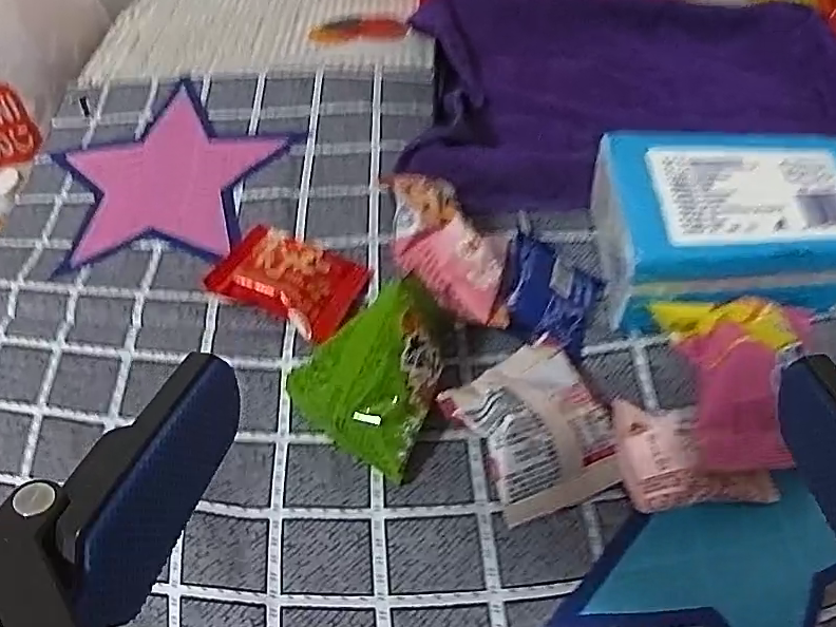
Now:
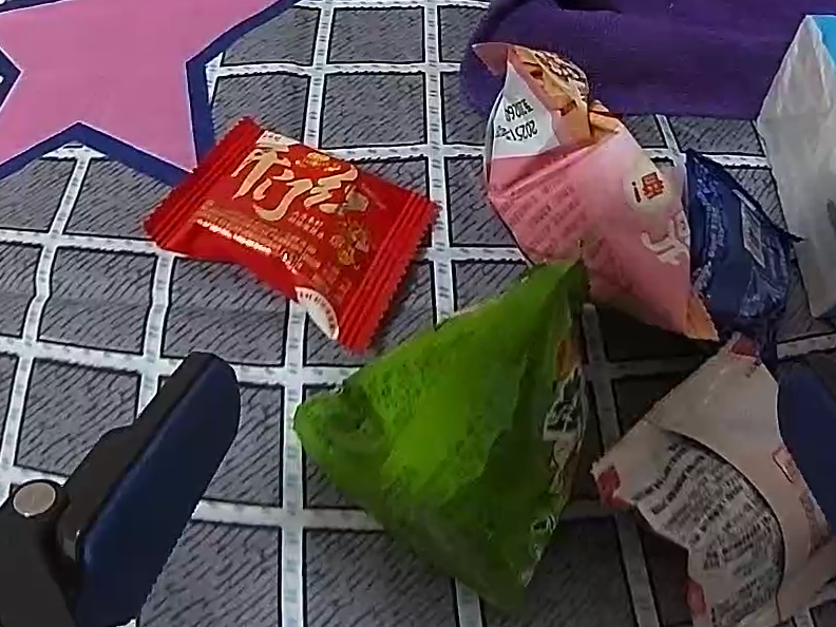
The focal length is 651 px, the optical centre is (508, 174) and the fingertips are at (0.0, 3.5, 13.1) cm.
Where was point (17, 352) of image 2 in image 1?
[120, 356]
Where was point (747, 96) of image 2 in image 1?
[583, 193]
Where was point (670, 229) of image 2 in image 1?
[483, 270]
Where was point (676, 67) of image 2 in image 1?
[522, 179]
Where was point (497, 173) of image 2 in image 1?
[397, 247]
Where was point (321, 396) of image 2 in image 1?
[299, 367]
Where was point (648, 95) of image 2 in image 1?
[515, 198]
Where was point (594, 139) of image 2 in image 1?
[442, 225]
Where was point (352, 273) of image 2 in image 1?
[319, 306]
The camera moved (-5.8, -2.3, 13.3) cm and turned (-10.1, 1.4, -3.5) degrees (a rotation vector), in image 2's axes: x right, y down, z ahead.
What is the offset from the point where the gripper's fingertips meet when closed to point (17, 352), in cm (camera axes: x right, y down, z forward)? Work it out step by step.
In image 1: (120, 356)
Lens distortion: large, but it mostly cancels out here
Without the rotation = (120, 356) rotated by (10.1, -1.4, 3.5) degrees = (103, 215)
Disparity in y = 215 - 352 = -137 px
Pixels from centre = 215 - 174 = 41 px
Depth = (focal length · move down - pixels from centre · move ahead) / disparity = (651 · (-2.3) - 41 · 13.3) / (-137) = (-1497.3 - 545.3) / (-137) = -2042.6 / (-137) = 14.9 cm
Right of the camera ≈ -14.8 cm
Down from the camera ≈ 5.4 cm
From the fingertips = (right, down, depth) - fingertips = (-14.8, 5.4, 14.9) - (0.0, 3.5, 13.1) = (-14.8, 1.9, 1.8) cm
Is that point where the fingertips would close? no
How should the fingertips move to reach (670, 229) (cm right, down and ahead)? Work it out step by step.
In image 1: (483, 270)
Lens distortion: small
Without the rotation = (483, 270) rotated by (10.1, -1.4, 3.5) degrees = (465, 152)
Disparity in x = 465 - 670 = -205 px
Pixels from centre = 465 - 508 = -43 px
Depth = (focal length · move right - pixels from centre · move ahead) / disparity = (651 · (-5.8) - (-43) · 13.3) / (-205) = (-3775.8 - (-571.9)) / (-205) = -3203.9 / (-205) = 15.6 cm
Right of the camera = (x - centre x) · depth / focal length = (670 - 508) · 15.6 / 651 = 3.9 cm
Down from the camera = (y - centre y) · depth / focal length = (229 - 174) · 15.6 / 651 = 1.3 cm
From the fingertips = (right, down, depth) - fingertips = (3.9, 1.3, 15.6) - (0.0, 3.5, 13.1) = (3.9, -2.2, 2.5) cm
Is that point where the fingertips would close? no
